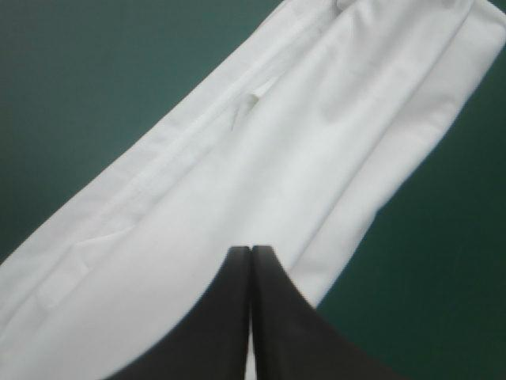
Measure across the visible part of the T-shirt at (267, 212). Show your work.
Real span ~ 14.6 cm
Edges: (172, 110), (332, 283)
Span in the image = sqrt((332 - 172)**2 + (283 - 110)**2) = 236 px
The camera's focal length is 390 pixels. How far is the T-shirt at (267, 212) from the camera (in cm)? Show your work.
Depth = focal length * real span / span in the image = 390 * 14.6 / 236 = 24.1 cm
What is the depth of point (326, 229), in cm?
25.3
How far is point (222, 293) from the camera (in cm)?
8.7
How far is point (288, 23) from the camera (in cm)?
26.9
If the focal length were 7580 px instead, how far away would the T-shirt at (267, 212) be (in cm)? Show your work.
Depth = focal length * real span / span in the image = 7580 * 14.6 / 236 = 468.9 cm
